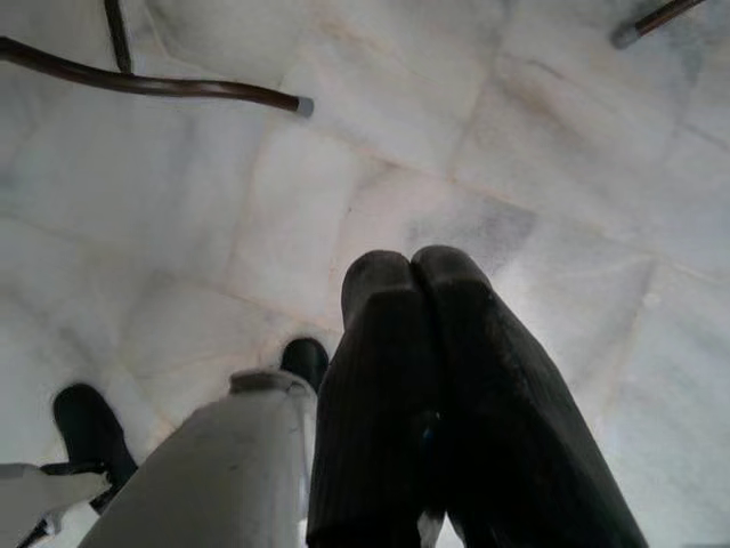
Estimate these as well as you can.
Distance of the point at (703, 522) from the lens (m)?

Approx. 0.636 meters

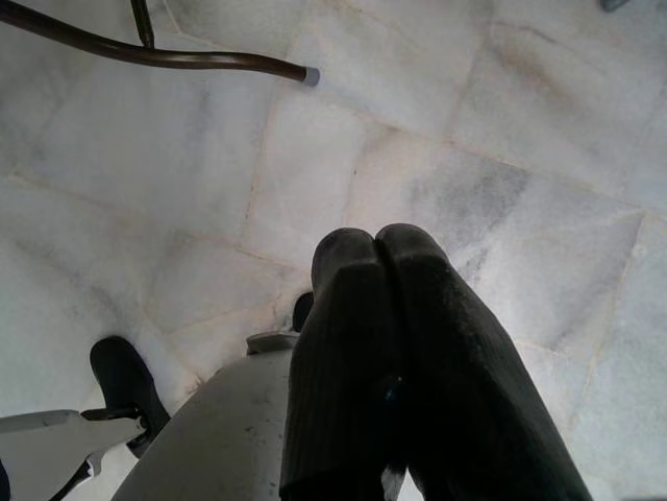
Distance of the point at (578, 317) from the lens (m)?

Approx. 0.632 meters

